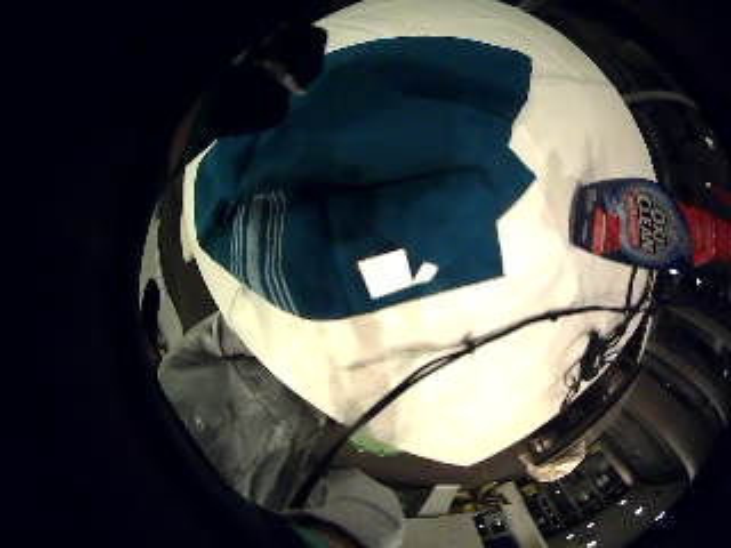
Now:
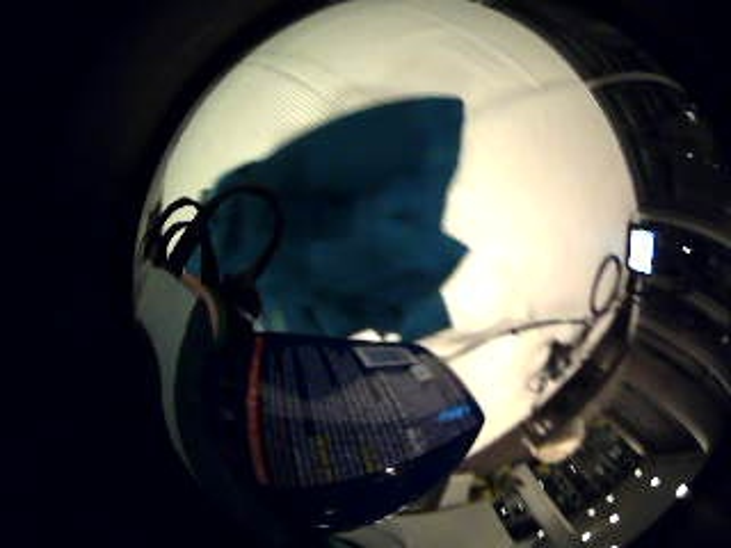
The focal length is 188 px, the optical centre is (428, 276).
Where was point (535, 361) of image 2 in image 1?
[573, 354]
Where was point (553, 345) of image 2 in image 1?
[592, 338]
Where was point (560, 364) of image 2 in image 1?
[597, 359]
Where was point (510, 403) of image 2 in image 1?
[535, 403]
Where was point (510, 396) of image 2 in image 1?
[538, 394]
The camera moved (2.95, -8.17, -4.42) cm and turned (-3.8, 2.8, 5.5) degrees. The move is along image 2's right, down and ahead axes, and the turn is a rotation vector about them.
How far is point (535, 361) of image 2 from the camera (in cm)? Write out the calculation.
Match in image 1: (573, 354)
Lens distortion: too large to triangulate
Depth ~ 31.1 cm
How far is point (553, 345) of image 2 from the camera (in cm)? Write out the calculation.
Match in image 1: (592, 338)
Lens distortion: too large to triangulate
Depth ~ 30.5 cm
